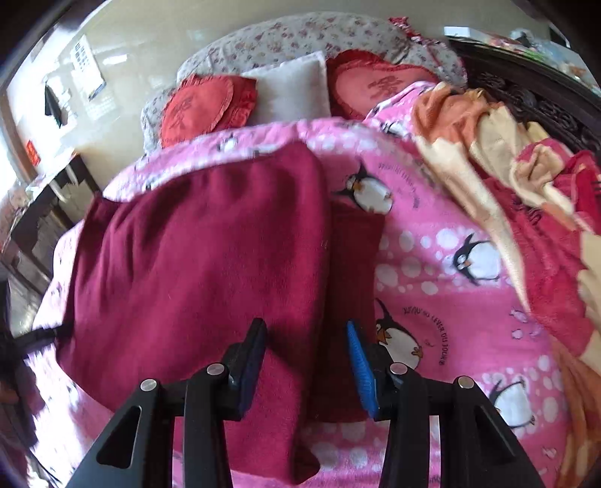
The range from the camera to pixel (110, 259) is 18.9 cm.
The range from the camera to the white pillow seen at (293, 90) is 52.6 cm.
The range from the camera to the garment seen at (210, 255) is 15.1 cm.
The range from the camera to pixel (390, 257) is 17.7 cm.
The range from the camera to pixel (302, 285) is 13.2 cm.
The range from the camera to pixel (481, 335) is 13.8 cm.
